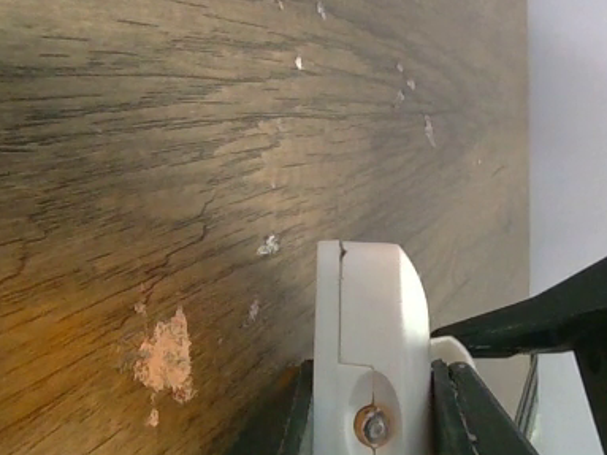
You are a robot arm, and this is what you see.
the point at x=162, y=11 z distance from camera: 121 mm
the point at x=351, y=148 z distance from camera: 209 mm
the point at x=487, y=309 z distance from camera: 447 mm
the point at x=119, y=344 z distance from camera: 116 mm
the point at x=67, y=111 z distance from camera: 102 mm
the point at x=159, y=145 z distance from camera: 122 mm
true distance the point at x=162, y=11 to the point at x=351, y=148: 99 mm
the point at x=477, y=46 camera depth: 400 mm
